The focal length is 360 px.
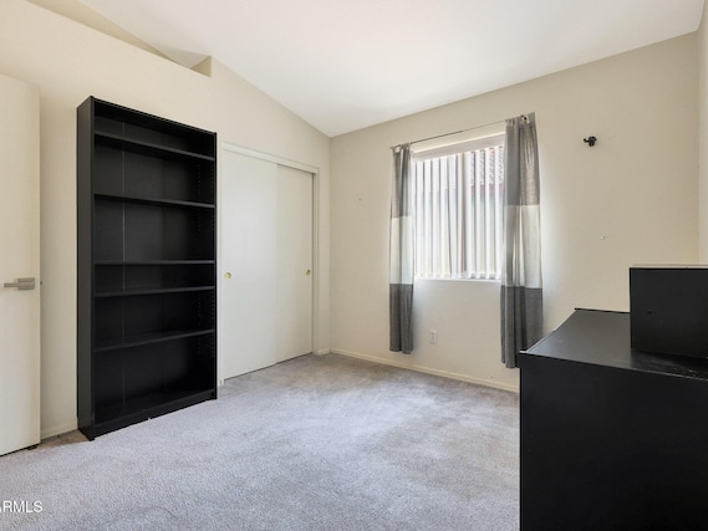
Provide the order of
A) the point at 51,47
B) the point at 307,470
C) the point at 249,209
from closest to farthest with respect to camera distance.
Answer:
the point at 307,470 < the point at 51,47 < the point at 249,209

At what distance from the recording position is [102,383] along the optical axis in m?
2.42

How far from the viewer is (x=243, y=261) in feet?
11.1

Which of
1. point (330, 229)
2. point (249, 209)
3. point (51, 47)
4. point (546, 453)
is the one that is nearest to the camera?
point (546, 453)

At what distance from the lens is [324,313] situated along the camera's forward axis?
417 centimetres

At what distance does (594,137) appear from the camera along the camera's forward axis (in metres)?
2.59

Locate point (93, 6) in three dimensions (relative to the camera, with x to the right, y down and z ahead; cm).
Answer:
(-185, -184, 251)

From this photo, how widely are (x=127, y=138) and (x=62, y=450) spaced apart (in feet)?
6.34

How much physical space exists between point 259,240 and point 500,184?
2282 mm

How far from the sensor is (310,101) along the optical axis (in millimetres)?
3529

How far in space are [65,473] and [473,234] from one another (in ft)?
10.4

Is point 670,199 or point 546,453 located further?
point 670,199

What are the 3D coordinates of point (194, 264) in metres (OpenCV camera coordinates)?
(-1.27, -0.01, 2.82)

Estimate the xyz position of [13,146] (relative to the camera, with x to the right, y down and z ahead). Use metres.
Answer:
(-1.90, -0.67, 1.97)

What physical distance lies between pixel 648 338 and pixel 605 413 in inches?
11.1

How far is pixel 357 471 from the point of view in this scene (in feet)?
5.99

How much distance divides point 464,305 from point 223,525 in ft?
8.01

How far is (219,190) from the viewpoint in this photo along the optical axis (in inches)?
123

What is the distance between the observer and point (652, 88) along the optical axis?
2.39 meters

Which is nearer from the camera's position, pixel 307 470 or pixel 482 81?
pixel 307 470

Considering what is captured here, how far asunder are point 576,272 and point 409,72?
6.69 feet

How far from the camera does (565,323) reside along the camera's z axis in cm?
123

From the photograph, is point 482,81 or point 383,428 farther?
point 482,81
